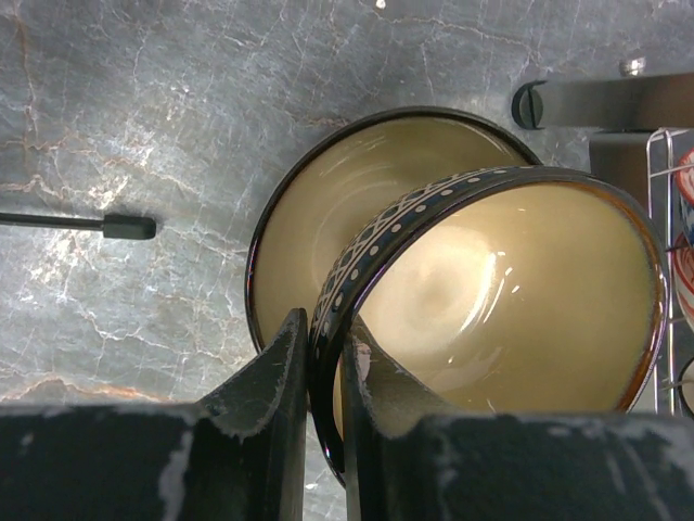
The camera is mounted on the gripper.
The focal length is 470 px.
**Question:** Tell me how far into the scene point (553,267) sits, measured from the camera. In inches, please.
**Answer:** roughly 6.5 inches

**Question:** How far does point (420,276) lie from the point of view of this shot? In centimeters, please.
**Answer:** roughly 18.0 centimeters

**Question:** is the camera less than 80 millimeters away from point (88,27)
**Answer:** no

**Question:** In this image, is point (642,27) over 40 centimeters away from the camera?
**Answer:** no

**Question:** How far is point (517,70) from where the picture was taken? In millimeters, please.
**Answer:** roughly 232 millimeters

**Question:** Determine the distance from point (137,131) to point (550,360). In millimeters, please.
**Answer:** roughly 192 millimeters

